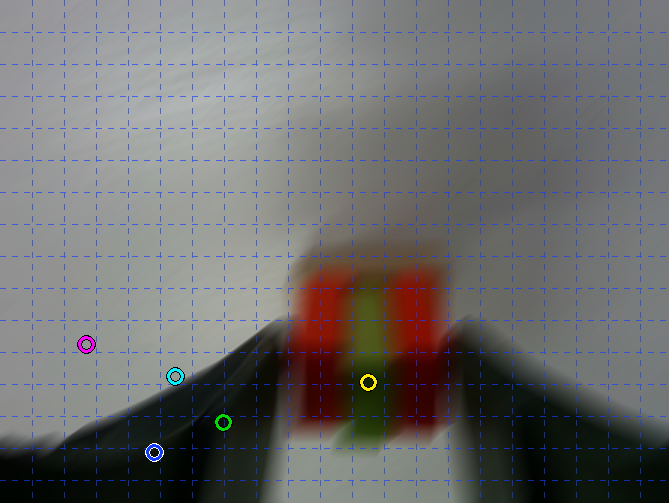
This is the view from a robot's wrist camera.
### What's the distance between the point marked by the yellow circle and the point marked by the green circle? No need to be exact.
approx. 5 cm

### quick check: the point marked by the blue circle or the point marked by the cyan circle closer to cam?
the point marked by the blue circle

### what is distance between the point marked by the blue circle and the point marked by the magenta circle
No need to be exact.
approx. 17 cm

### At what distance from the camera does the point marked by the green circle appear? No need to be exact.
approx. 9 cm

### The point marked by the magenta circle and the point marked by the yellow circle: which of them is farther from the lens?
the point marked by the magenta circle

